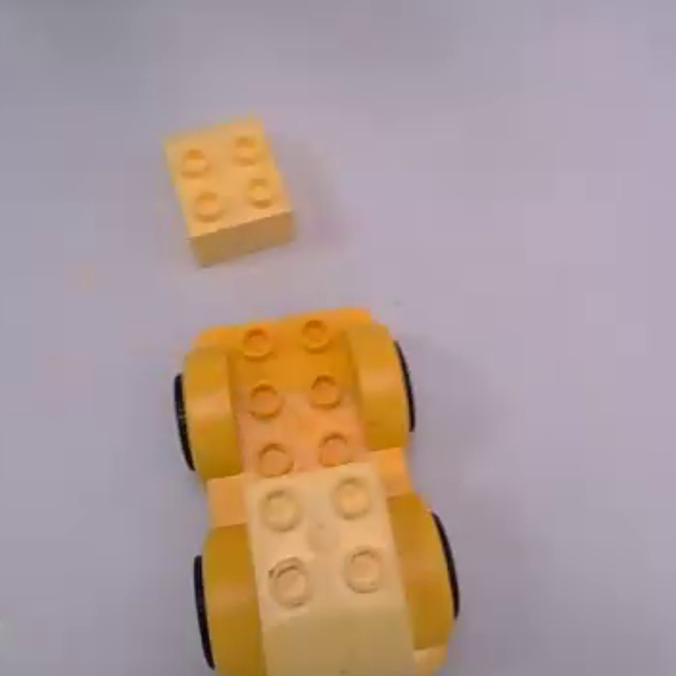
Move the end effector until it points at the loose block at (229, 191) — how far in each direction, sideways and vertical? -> left 35mm; up 4mm
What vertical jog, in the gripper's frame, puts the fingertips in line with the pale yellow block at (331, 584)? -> down 51mm
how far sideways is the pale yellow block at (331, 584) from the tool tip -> left 3mm
